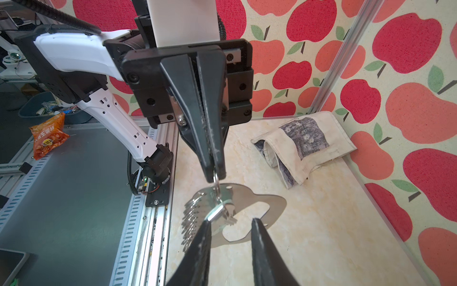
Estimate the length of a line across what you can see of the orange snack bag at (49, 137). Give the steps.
True size ≈ 9.9 cm
Opposite edges: (43, 122), (54, 147)
Size in pixels = √((54 − 43)² + (147 − 122)²) = 27 px
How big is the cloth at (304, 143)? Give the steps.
True size ≈ 34.9 cm
Opposite edges: (270, 166), (338, 122)
Size in pixels = √((338 − 270)² + (166 − 122)²) = 81 px
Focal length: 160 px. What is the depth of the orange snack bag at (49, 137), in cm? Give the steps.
Distance from the camera = focal length × true size / size in pixels = 160 × 9.9 / 27 = 58.7 cm
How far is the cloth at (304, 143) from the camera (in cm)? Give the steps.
Distance from the camera = focal length × true size / size in pixels = 160 × 34.9 / 81 = 68.9 cm
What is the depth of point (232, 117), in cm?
14.7
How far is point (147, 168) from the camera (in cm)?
46.7
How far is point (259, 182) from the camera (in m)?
0.602
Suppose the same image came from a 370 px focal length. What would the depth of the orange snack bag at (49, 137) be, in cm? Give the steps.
Distance from the camera = focal length × true size / size in pixels = 370 × 9.9 / 27 = 135.7 cm
